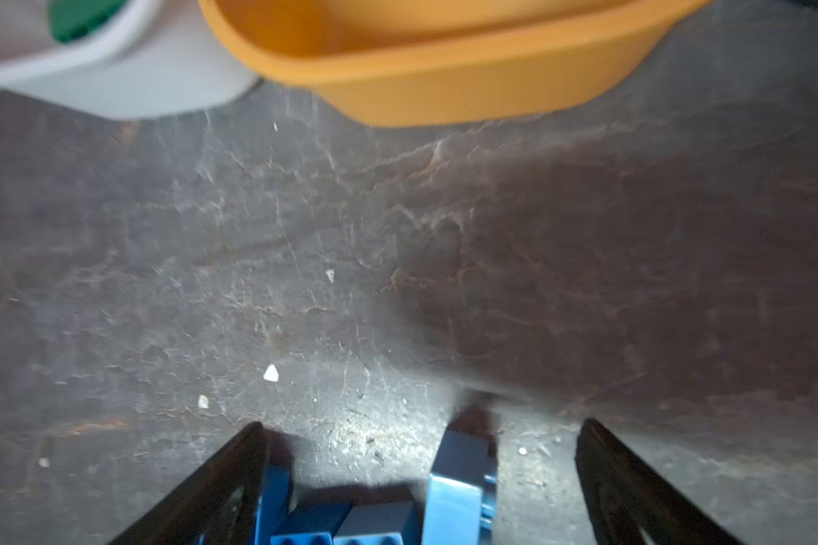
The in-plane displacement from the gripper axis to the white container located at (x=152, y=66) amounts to 10.4 centimeters left and 9.4 centimeters up.
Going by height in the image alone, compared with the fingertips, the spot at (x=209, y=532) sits lower.
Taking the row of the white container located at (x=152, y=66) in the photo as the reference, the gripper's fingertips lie below it.
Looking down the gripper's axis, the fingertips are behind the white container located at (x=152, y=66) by 8.7 centimeters.
